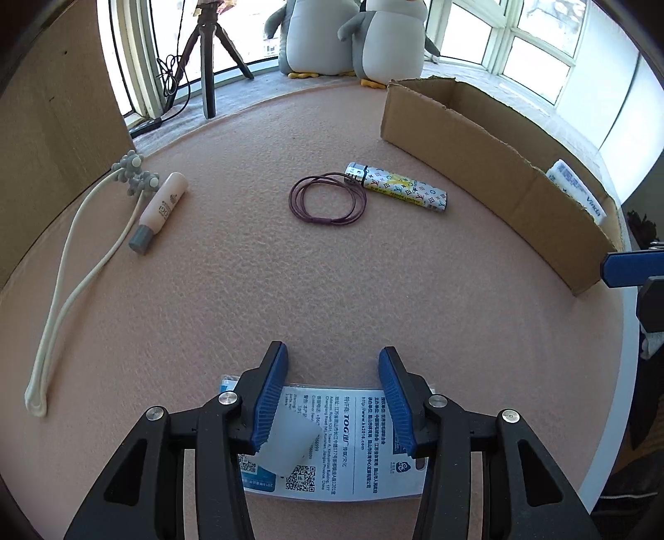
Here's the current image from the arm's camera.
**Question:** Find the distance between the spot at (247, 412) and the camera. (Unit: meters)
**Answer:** 0.07 meters

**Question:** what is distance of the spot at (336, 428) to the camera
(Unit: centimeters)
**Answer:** 11 centimeters

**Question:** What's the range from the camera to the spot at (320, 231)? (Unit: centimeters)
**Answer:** 16 centimeters

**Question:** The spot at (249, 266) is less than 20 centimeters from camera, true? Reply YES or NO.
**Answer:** YES

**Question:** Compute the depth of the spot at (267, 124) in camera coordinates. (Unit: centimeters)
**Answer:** 24 centimeters

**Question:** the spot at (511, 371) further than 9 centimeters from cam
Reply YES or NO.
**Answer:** YES

